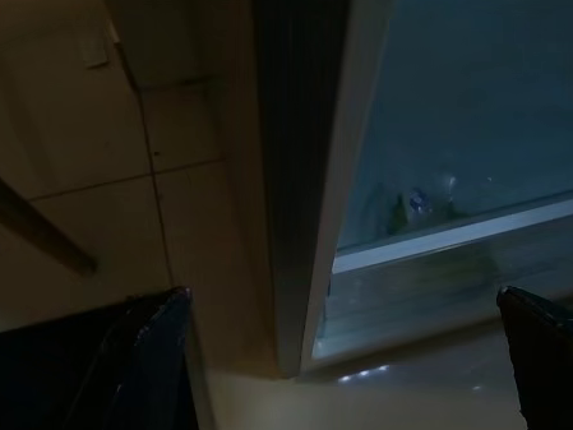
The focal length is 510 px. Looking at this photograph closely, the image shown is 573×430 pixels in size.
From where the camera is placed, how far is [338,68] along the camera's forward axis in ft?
0.443

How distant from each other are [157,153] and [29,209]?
0.791ft

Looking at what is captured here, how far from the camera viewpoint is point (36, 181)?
29.32 inches

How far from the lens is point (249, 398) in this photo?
0.590 m

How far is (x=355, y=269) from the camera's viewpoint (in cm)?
34.3

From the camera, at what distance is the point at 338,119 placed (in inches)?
6.05

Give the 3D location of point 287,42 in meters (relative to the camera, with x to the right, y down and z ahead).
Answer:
(0.001, -0.042, 0.126)

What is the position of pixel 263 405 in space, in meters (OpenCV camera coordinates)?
(-0.026, 0.222, 0.586)

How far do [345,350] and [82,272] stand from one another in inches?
13.99

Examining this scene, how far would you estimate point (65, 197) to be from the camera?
0.734m

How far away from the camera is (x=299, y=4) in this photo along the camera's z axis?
0.386ft

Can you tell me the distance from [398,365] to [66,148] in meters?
0.562

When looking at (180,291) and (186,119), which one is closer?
(180,291)

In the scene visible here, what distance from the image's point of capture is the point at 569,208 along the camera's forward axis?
359 mm

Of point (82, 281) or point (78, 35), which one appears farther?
point (78, 35)

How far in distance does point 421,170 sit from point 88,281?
0.439 meters

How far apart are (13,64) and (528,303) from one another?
90.6 centimetres

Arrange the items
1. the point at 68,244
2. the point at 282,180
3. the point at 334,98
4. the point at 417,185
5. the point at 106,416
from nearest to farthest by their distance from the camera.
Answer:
the point at 106,416 < the point at 334,98 < the point at 282,180 < the point at 417,185 < the point at 68,244

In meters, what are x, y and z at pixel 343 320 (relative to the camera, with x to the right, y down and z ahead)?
(0.058, 0.106, 0.503)

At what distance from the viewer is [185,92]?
811 millimetres

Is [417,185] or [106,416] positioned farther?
[417,185]

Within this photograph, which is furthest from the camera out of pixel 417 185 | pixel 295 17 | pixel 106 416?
pixel 417 185

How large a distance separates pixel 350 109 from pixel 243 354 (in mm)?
508
